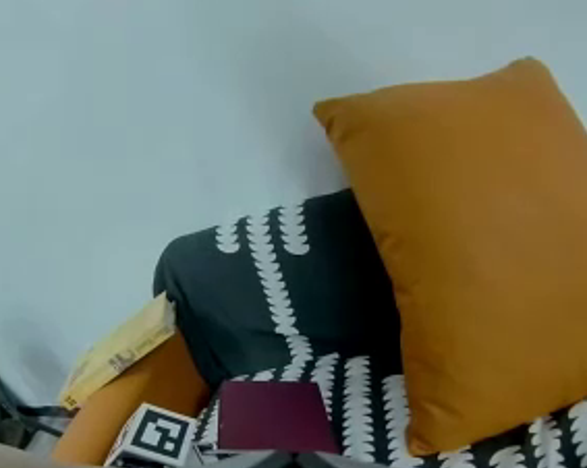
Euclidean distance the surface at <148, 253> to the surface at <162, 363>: 0.27 meters
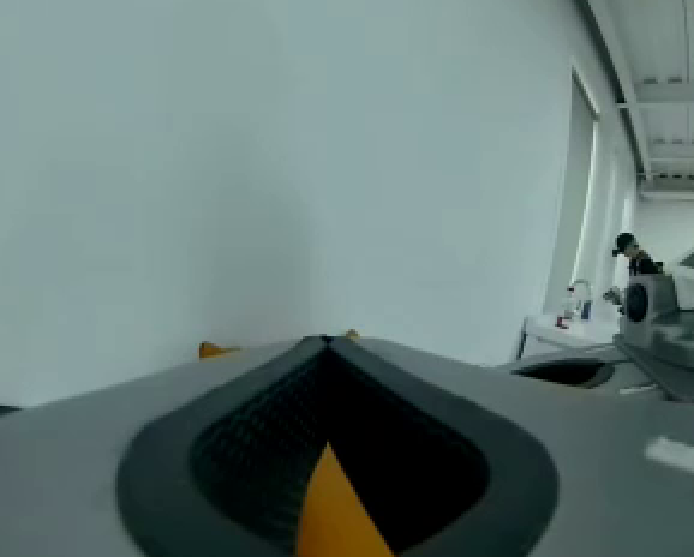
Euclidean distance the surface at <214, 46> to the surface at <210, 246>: 0.33 meters
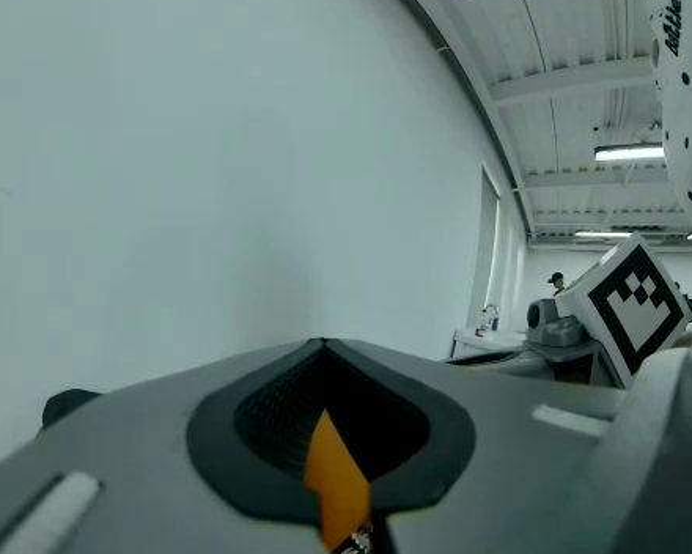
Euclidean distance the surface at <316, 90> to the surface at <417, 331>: 1.16 meters
